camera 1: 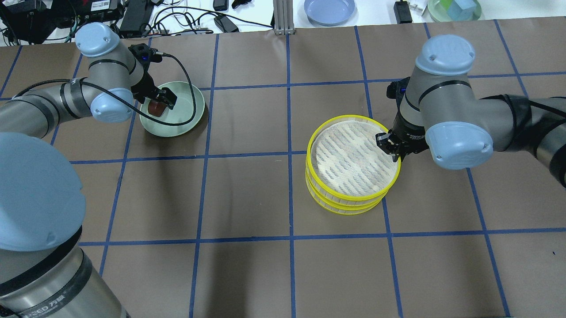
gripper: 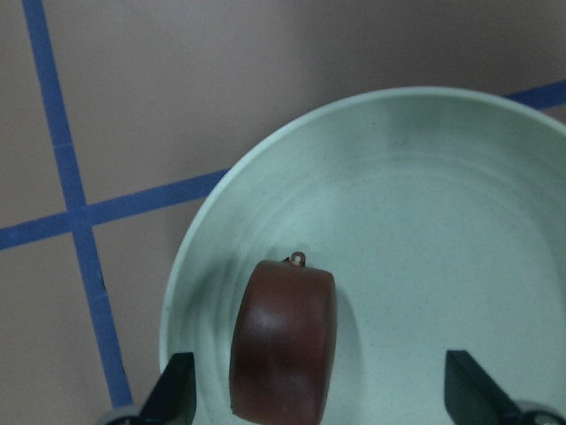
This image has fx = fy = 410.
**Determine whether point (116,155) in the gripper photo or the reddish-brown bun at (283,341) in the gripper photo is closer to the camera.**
reddish-brown bun at (283,341) in the gripper photo

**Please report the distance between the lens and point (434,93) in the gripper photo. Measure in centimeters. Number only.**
15.2

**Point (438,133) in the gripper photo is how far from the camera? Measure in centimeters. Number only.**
16.6

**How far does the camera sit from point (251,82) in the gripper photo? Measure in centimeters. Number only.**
18.5

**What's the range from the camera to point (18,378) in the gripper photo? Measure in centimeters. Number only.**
19.0

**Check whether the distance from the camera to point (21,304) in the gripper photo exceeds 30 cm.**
No

